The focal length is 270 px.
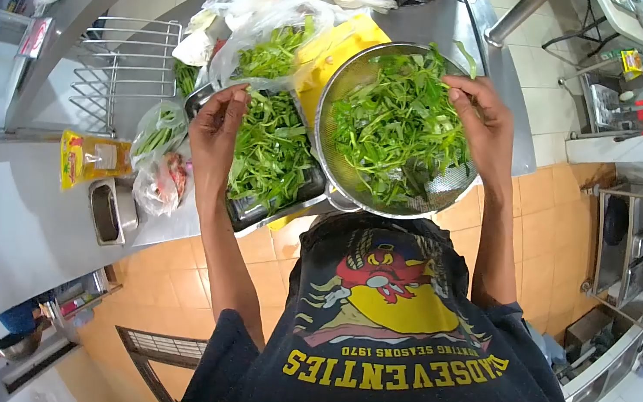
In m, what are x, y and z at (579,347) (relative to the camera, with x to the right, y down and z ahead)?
(1.741, 1.034, 0.947)

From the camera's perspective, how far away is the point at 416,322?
24.6 centimetres

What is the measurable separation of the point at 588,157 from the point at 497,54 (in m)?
1.439

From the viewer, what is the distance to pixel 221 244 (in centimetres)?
32.5

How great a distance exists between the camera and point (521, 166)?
1.562 feet

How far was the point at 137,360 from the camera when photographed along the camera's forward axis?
1.906 m

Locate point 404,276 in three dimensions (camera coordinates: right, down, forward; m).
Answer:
(0.111, 0.103, 0.337)

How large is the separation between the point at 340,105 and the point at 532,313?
71.90 inches

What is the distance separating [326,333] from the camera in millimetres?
240

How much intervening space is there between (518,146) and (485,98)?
364mm

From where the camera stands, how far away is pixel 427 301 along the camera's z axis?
0.922ft

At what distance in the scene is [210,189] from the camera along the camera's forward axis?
297 millimetres

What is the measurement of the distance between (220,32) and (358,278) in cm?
63.8

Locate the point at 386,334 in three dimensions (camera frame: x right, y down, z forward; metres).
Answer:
(0.061, 0.131, 0.232)

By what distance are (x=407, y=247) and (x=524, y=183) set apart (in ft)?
4.382

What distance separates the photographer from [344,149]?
0.488 m

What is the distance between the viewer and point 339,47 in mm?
494

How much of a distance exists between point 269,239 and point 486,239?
1.288 metres
